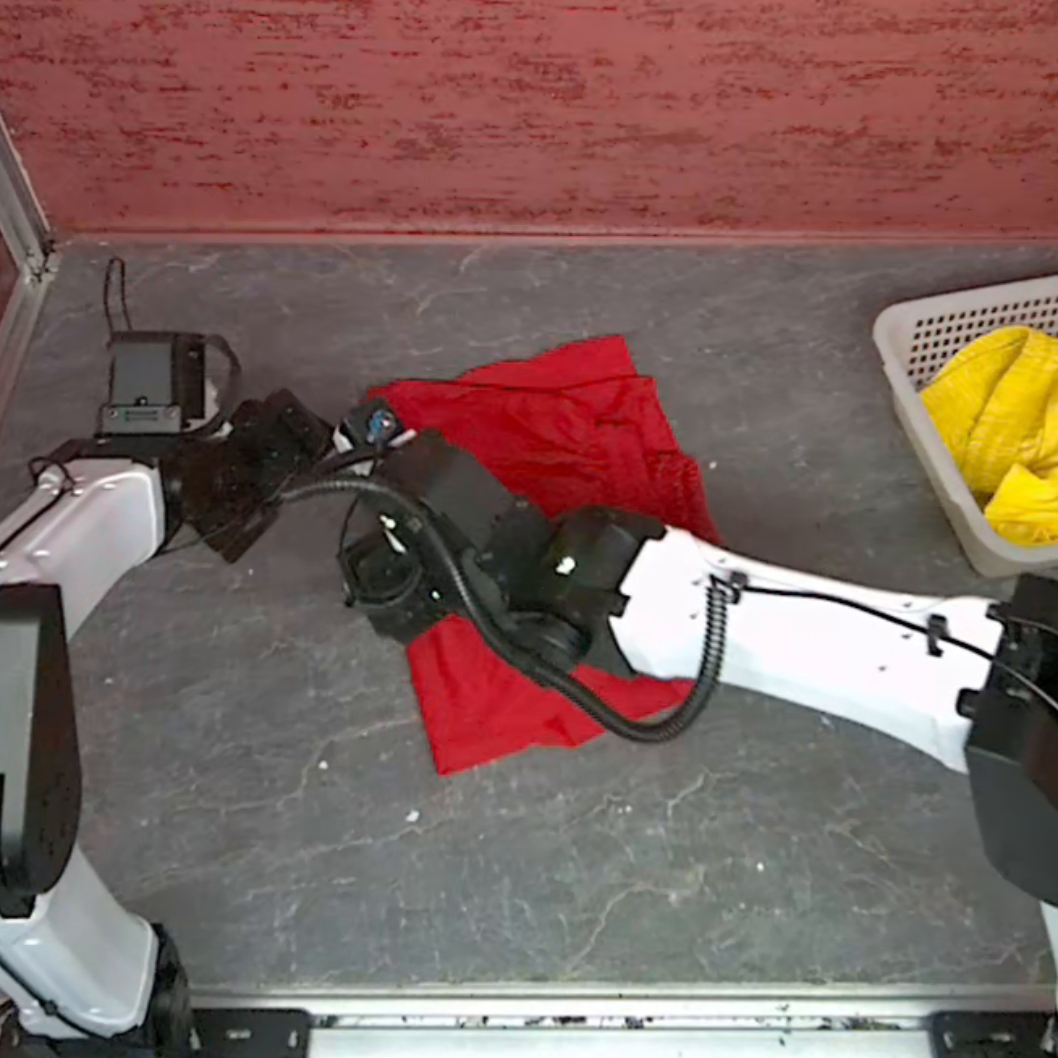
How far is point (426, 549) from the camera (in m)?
0.643
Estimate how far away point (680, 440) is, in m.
1.082
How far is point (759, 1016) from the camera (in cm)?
78.9
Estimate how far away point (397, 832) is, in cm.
85.6
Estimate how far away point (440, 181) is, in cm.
122.4
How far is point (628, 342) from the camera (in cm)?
115.1
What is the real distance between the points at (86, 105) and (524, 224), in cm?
45.4
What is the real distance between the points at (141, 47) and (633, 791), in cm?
78.3
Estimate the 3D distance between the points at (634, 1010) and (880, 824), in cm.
22.4
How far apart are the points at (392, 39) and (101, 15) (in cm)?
26.2
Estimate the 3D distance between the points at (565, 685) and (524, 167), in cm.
71.2
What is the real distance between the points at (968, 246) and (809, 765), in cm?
61.2
